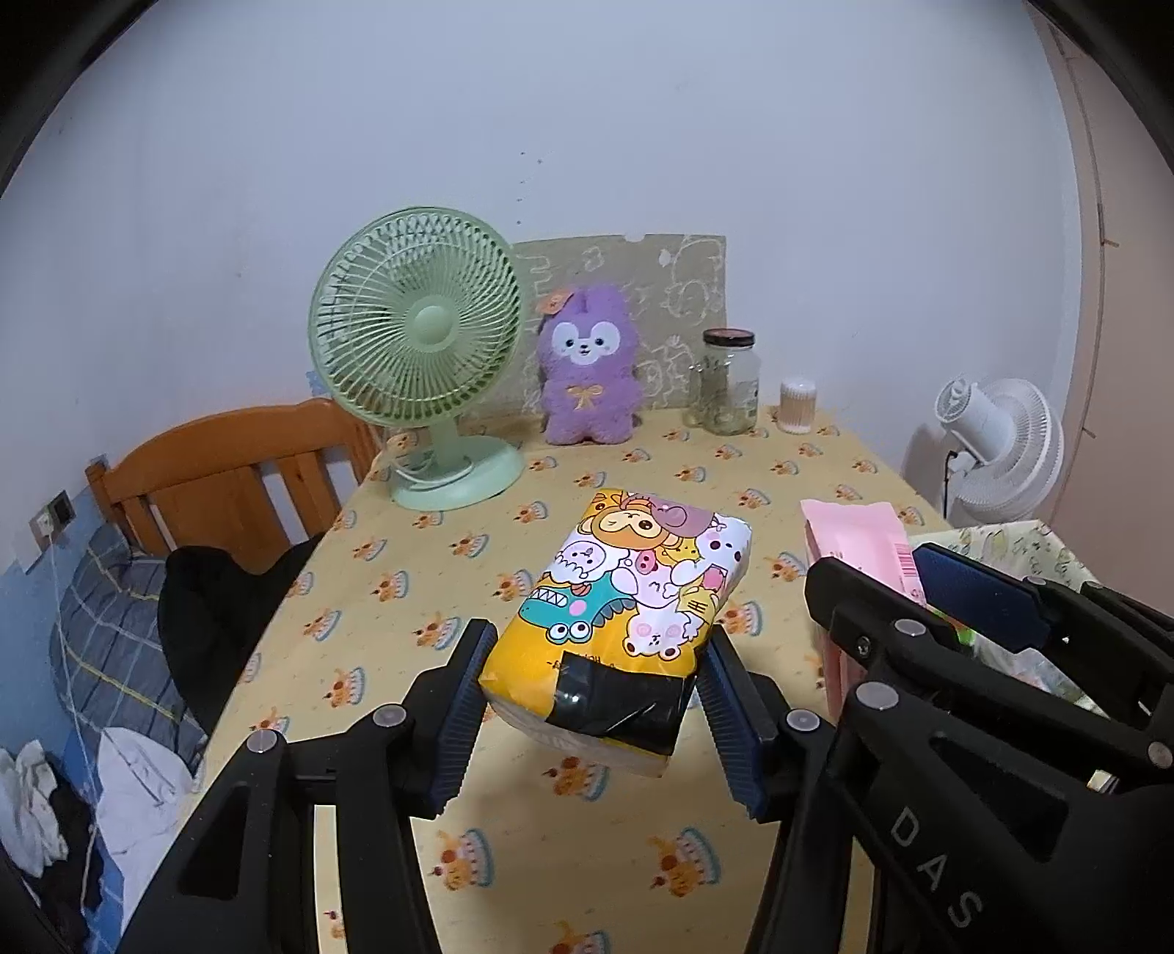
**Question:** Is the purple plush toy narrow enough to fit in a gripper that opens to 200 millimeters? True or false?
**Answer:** True

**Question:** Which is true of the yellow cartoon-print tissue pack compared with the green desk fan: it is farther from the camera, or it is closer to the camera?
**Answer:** Closer

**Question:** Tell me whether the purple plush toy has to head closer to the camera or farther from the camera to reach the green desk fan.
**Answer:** Closer

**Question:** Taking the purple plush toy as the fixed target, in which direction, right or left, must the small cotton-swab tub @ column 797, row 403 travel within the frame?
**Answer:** Left

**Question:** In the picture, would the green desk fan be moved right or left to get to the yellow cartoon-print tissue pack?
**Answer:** Right

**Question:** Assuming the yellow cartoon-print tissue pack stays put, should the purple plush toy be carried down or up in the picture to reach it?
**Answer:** Down

